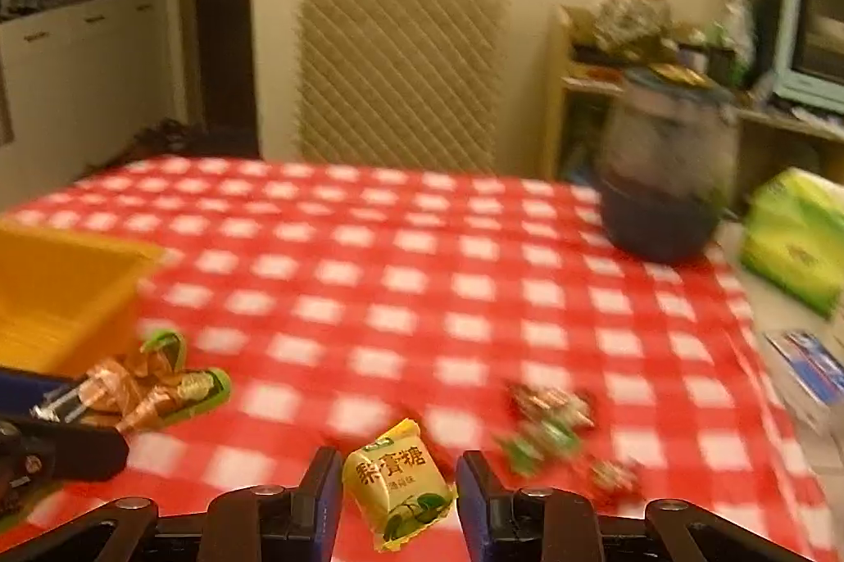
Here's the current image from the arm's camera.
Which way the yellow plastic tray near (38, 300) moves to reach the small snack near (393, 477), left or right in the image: right.
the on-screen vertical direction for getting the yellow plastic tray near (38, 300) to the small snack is down
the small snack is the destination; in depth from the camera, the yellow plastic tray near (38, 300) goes closer
